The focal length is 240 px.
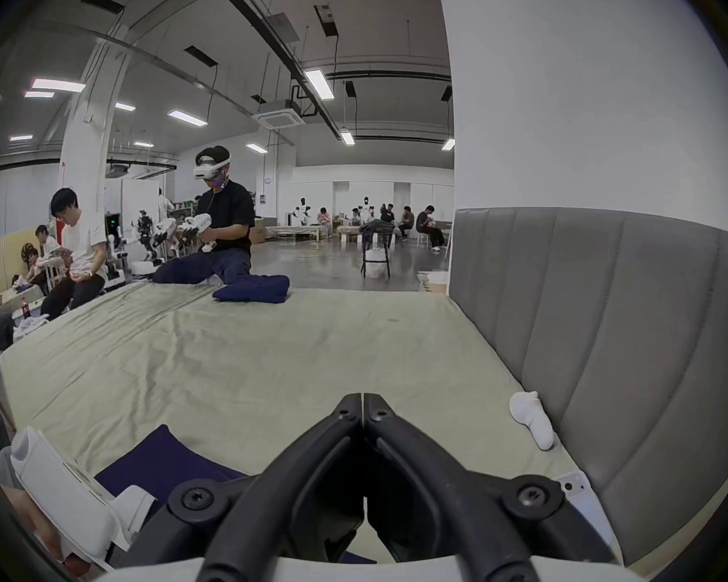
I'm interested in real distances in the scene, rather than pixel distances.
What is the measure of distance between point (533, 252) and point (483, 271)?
25.0cm

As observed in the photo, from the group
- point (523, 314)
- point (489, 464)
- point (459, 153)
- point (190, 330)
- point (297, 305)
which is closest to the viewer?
point (489, 464)

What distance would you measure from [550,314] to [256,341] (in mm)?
686

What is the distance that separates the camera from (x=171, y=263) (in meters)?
1.234

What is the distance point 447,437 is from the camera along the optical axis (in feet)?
1.090

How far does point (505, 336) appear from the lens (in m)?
0.534

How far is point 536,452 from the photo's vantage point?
0.888ft

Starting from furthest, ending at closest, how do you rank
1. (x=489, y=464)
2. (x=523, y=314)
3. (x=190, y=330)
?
(x=190, y=330) > (x=523, y=314) > (x=489, y=464)

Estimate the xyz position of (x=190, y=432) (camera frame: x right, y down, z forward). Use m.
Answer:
(-0.289, 0.236, 0.292)

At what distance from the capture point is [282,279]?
38.63 inches

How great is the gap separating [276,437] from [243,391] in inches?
5.52

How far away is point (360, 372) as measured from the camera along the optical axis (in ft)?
1.664

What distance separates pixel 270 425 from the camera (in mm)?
346

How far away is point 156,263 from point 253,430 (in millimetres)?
4337

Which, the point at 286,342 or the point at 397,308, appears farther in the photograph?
the point at 397,308

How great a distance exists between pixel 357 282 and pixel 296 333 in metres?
2.475

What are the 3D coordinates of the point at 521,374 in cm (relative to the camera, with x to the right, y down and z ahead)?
(34.6, 18.5, 44.3)

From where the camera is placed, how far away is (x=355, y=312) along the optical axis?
0.831m

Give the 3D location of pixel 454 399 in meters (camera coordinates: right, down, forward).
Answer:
(0.175, 0.211, 0.421)

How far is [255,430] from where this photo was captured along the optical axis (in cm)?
32.9

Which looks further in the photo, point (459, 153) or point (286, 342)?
point (459, 153)

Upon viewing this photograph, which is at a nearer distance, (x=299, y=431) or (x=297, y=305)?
(x=299, y=431)

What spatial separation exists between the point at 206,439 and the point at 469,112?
5.239 ft
